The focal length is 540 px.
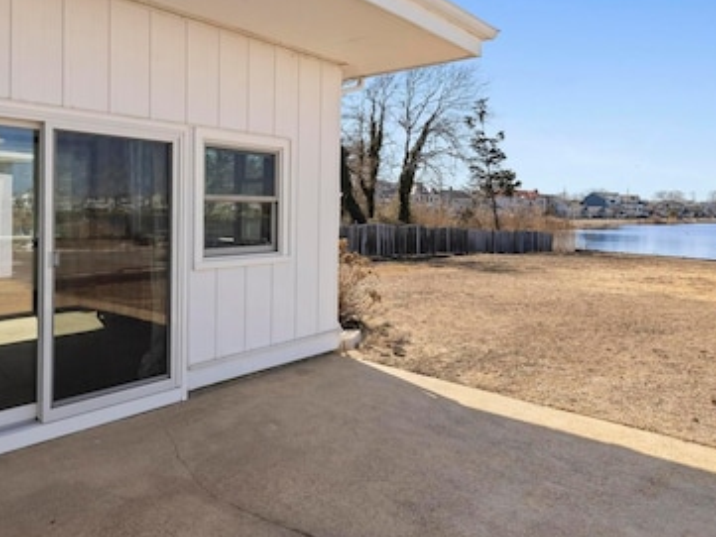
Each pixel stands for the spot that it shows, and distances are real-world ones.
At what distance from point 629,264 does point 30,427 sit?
1518 cm

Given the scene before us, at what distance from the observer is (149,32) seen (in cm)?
350

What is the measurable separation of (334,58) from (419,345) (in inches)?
116

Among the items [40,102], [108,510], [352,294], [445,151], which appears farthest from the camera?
[445,151]

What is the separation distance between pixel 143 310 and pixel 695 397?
4.05 meters

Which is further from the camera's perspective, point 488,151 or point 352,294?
point 488,151

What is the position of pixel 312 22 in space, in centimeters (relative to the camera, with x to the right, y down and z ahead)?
(-31, -176, 369)

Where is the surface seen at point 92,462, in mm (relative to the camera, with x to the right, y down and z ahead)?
(-1355, 982, 3010)

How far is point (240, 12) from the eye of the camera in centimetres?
355

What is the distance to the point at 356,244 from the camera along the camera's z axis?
52.0ft

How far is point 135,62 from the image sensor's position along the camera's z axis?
3.46m

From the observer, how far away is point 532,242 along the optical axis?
19.1m

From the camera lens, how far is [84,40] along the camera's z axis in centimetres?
322

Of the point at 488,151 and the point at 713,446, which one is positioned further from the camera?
the point at 488,151

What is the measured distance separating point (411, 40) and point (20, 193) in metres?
2.82

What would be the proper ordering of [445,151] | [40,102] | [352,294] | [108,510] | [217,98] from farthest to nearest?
1. [445,151]
2. [352,294]
3. [217,98]
4. [40,102]
5. [108,510]

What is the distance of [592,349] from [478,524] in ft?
11.7

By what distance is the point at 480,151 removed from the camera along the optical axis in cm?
2088

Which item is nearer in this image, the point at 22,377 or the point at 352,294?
the point at 22,377

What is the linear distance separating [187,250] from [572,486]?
9.12 ft

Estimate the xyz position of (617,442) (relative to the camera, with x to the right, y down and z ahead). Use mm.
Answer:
(1542, 1013, 3176)

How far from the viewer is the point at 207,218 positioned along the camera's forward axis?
13.4 feet

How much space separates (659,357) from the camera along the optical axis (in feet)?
16.8
